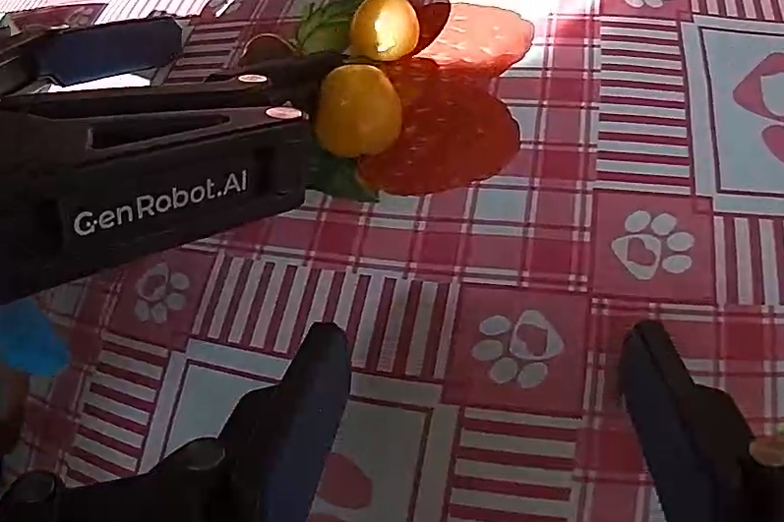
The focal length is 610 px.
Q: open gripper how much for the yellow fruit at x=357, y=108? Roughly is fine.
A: That'd be about 2 cm.
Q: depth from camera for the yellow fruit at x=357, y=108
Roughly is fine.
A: The yellow fruit at x=357, y=108 sits about 15 cm away.
